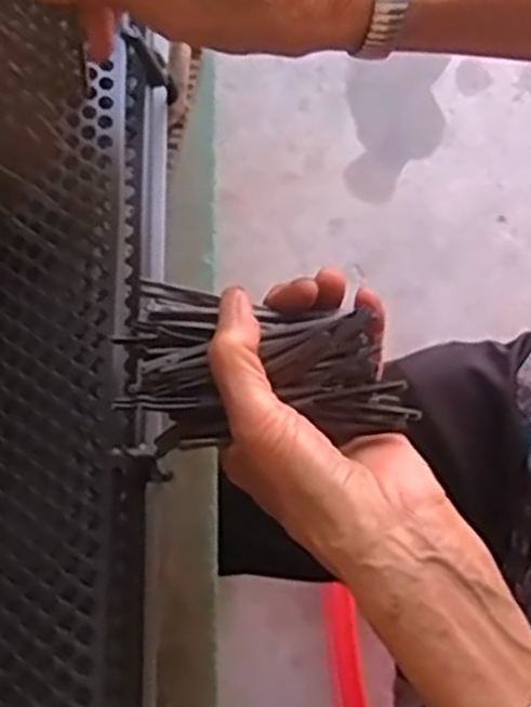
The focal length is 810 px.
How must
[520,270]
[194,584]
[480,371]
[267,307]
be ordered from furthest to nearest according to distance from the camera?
1. [520,270]
2. [480,371]
3. [194,584]
4. [267,307]

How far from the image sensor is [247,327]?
339mm

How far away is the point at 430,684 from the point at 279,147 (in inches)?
36.70

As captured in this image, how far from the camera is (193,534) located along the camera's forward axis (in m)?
0.473

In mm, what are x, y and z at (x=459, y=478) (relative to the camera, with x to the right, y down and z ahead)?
(113, 72, 503)

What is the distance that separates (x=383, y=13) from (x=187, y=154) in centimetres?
20.3

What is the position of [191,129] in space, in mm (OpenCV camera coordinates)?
(-48, -148, 521)

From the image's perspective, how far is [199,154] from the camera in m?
0.521

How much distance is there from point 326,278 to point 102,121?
6.13 inches

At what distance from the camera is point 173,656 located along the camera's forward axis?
0.462m

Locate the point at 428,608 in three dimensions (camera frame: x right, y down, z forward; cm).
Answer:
(5.8, 9.0, 31.2)

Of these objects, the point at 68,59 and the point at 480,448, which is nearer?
the point at 68,59

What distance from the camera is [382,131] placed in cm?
117.7

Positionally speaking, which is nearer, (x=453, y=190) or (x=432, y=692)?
(x=432, y=692)

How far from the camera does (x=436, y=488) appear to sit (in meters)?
0.336

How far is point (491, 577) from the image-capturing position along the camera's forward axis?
1.065 feet

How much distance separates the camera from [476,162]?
1.181 metres

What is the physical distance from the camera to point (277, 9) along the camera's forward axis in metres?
0.333

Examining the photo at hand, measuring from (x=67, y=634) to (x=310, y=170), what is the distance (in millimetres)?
894

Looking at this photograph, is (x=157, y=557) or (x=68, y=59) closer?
(x=68, y=59)

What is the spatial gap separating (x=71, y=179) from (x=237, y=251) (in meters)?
0.765

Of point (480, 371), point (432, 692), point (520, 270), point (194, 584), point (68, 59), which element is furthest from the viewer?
point (520, 270)

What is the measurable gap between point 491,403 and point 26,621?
291mm
